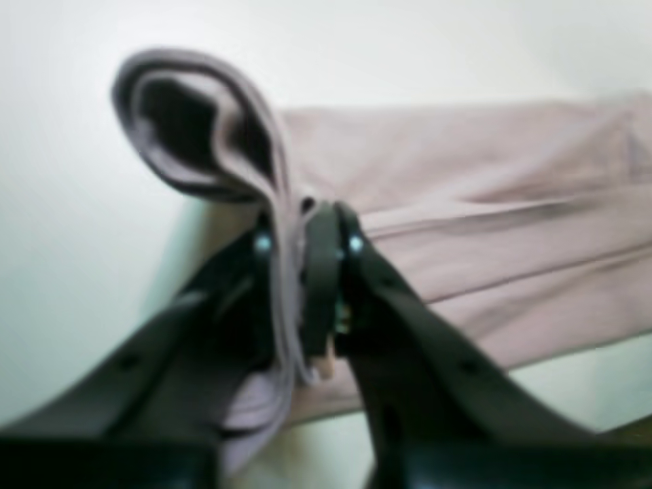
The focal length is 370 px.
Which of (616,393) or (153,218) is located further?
(616,393)

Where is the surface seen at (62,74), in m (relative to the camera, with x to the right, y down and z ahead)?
(-0.114, -0.074, 0.151)

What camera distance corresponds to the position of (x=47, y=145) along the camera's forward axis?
146 mm

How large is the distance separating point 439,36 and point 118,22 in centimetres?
18.1

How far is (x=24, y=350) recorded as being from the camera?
13.5 cm

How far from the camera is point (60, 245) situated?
0.475 feet

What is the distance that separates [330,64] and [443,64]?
0.247 feet

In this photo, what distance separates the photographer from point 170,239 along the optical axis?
161 mm

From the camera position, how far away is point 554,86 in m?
0.262

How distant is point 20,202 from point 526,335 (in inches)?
10.13

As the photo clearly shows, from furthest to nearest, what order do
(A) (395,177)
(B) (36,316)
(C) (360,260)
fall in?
(A) (395,177) > (B) (36,316) > (C) (360,260)

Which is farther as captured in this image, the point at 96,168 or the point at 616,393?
the point at 616,393

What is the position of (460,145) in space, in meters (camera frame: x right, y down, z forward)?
(0.072, -0.054, 0.206)

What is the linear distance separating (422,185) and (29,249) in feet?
0.595

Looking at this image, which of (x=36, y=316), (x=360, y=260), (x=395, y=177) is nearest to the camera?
(x=360, y=260)

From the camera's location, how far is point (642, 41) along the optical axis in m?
0.302

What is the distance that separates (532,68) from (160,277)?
268 mm

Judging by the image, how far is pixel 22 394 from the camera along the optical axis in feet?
0.435

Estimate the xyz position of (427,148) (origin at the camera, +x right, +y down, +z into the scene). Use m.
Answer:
(0.053, -0.050, 0.198)

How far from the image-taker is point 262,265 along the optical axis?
3.66 inches

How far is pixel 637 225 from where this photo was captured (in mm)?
243

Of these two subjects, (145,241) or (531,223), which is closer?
(145,241)

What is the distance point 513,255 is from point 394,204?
0.078 metres
